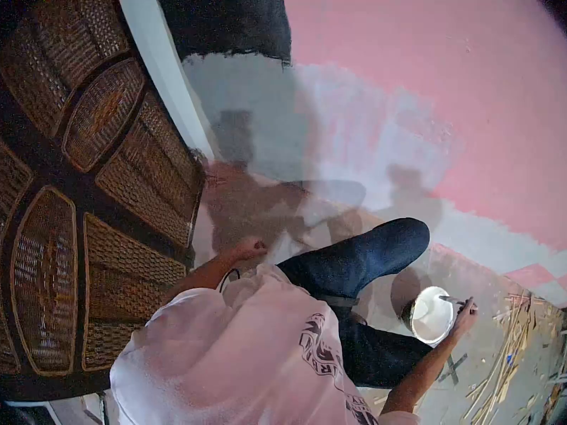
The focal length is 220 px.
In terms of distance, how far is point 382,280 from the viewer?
1076 mm

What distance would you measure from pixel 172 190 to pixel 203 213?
402 mm

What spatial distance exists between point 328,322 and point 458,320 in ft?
1.597

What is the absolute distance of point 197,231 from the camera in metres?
1.276

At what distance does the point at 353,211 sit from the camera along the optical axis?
124.3 cm

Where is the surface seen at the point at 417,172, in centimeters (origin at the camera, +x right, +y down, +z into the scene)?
(59.6, -18.6, 82.4)

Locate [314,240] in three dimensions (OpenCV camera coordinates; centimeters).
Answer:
(18.0, 16.4, 124.1)

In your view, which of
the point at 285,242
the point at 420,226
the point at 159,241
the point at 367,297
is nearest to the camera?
the point at 420,226

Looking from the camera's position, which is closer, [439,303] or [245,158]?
[439,303]

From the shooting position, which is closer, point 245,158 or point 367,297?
point 367,297

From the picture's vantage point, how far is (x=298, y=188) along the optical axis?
1.277 m

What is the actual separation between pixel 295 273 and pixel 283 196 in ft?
2.627

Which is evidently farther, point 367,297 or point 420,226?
point 367,297

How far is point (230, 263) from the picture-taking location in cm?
129.3

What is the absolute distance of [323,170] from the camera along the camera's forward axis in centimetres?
111.8

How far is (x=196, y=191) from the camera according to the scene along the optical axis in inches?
46.75

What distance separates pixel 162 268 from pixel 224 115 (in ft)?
2.635

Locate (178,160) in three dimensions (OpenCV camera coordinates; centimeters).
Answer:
(-50.0, -25.0, 93.1)

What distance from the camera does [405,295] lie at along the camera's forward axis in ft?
3.512

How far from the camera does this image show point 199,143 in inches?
48.91

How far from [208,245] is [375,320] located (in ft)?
3.520

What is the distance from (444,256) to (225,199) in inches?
58.63

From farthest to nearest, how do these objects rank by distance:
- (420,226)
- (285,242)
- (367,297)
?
(285,242)
(367,297)
(420,226)
